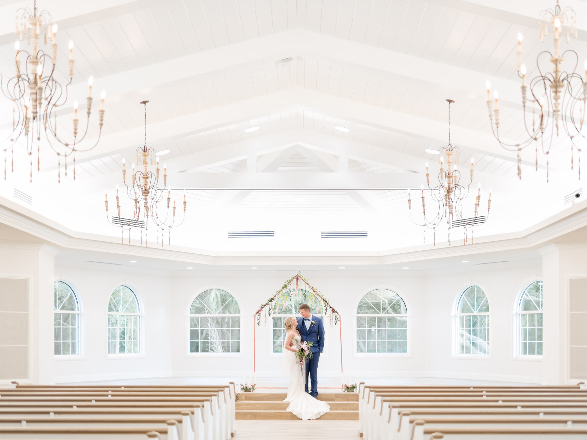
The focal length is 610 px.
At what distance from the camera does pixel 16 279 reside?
10.6 metres

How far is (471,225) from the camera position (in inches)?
517

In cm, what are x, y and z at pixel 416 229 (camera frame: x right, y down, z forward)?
(301, 23, 1481)

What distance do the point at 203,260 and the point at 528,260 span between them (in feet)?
25.4

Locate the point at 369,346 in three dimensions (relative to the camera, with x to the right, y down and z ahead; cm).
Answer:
(206, 341, 1640)

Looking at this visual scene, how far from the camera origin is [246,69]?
9.48 meters

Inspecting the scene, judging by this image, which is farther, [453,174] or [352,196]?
[352,196]

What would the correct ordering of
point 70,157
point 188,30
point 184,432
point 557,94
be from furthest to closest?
point 70,157
point 188,30
point 184,432
point 557,94

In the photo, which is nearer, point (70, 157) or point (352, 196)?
point (70, 157)

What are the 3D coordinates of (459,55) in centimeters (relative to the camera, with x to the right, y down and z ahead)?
(220, -217, 800)

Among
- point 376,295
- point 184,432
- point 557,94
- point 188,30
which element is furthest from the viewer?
point 376,295

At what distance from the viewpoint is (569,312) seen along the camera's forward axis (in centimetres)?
1062

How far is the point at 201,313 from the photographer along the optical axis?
16525mm

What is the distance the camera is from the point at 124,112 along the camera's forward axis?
32.1ft

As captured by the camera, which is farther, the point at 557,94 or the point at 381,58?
the point at 381,58

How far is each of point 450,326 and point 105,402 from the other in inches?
442

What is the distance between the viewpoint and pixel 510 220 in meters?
12.9

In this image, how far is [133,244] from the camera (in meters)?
12.8

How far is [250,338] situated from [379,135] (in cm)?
709

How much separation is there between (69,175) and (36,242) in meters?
1.45

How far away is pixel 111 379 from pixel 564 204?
11.0m

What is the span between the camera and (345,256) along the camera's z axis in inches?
589

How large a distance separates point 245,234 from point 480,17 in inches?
378
